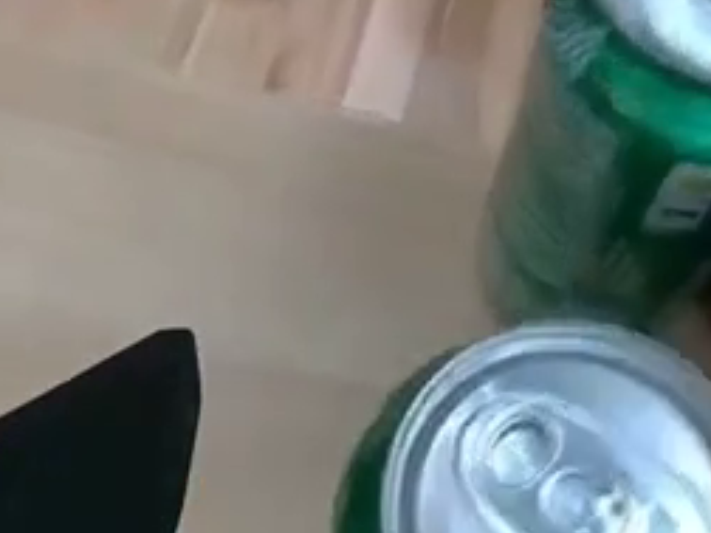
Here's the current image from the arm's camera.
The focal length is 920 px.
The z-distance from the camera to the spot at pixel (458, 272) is 27.6 cm.
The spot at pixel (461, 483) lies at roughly 12.4 cm from the camera.
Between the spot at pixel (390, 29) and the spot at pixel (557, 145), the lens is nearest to the spot at pixel (557, 145).
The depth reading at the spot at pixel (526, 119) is 20.2 cm.
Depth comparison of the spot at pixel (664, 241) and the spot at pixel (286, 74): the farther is the spot at pixel (286, 74).
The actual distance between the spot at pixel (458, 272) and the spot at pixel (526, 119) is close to 8.1 cm.
